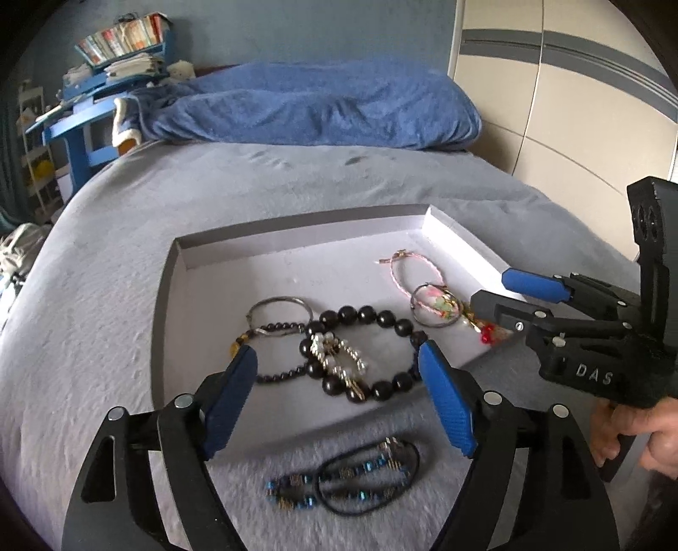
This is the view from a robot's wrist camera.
Question: Estimate the distance between the camera and the surface at 277,292. In mm, please. Return JSON.
Answer: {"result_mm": 215}

Question: Estimate the distance that separates the surface at 425,324 and the surface at 193,426. In mm, please. Return JSON.
Answer: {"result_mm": 180}

Question: What's the depth to the surface at 432,277, in mm? Return JSON.
Answer: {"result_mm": 250}

Question: Which is further into the scene, the surface at 309,62 or the surface at 244,177? Return JSON.
Answer: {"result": "surface at 309,62"}

Question: Find the distance between the surface at 432,277 and the surface at 515,244. In mm, please. Return JSON.
Answer: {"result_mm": 213}

